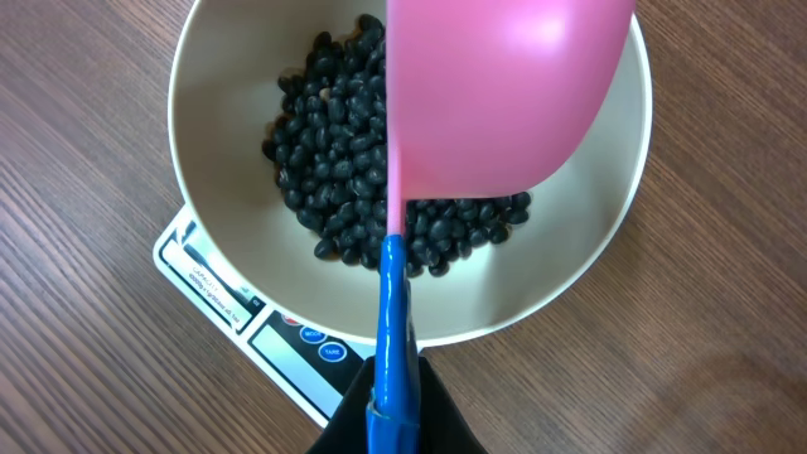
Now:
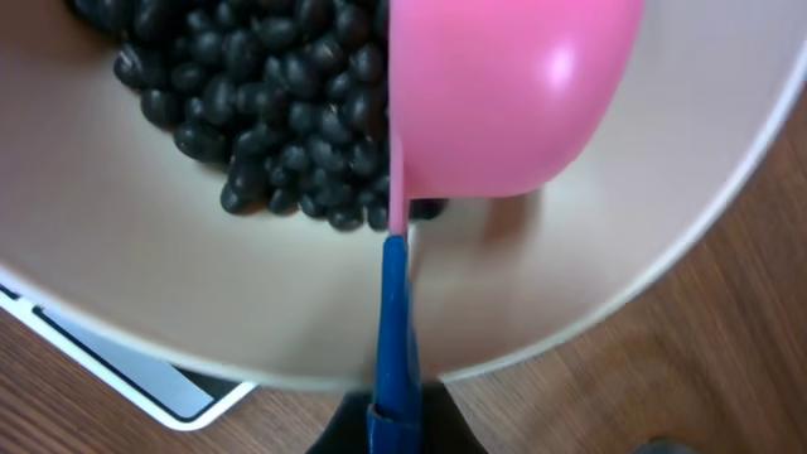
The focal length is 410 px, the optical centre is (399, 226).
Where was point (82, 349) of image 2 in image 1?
[272, 368]
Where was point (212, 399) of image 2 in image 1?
hidden
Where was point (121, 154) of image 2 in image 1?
[298, 234]
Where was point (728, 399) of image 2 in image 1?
out of view
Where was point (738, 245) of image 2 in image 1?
out of view
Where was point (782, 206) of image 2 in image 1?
out of view
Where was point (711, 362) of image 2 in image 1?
out of view
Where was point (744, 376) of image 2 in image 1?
out of view
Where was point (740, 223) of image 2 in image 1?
out of view
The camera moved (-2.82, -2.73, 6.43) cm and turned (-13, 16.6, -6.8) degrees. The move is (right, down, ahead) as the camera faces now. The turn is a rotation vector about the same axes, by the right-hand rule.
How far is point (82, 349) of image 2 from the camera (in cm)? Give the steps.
Same point in image 1: (272, 368)
Lens distortion: small
With the camera's turn undone = (272, 368) rotated by (13, -16.6, 6.8) degrees = (122, 258)
Disparity in y = 258 - 349 = -91 px
Pixels from centre = 258 - 226 = 32 px
Depth = (focal length * move down - pixels from centre * move ahead) / disparity = (410 * (-2.73) - 32 * 6.43) / (-91) = (-1119.3 - 205.76) / (-91) = -1325.06 / (-91) = 14.6 cm
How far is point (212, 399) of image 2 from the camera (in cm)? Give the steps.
Same point in image 1: hidden, so can't triangulate
Estimated depth ~ 15.7 cm
